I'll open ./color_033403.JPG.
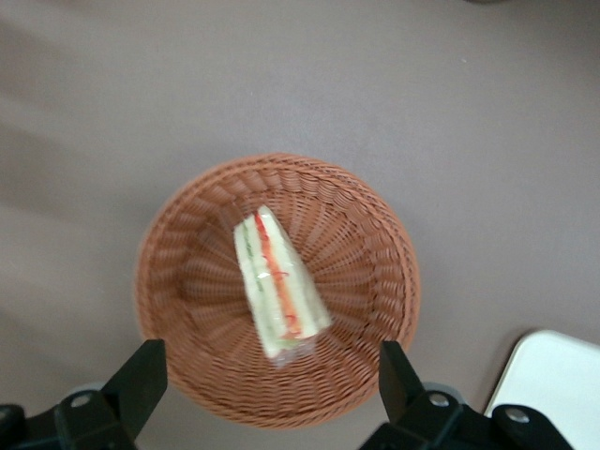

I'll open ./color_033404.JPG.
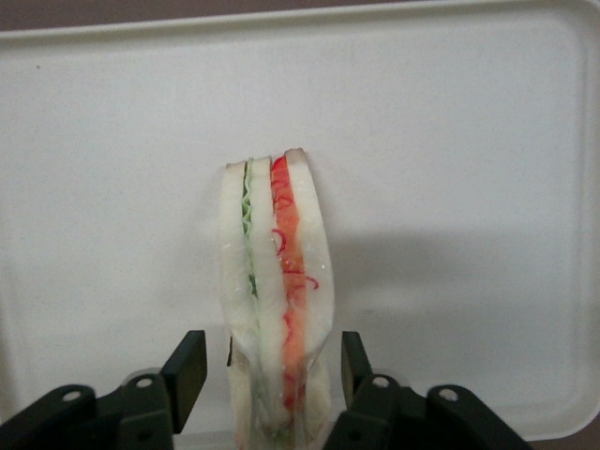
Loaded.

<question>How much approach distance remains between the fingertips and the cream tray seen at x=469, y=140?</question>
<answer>Approx. 6.7 cm.</answer>
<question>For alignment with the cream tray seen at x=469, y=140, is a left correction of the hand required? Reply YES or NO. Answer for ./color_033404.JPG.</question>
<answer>NO.</answer>
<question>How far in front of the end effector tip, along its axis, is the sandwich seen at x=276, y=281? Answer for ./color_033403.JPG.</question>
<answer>Approx. 16.0 cm.</answer>
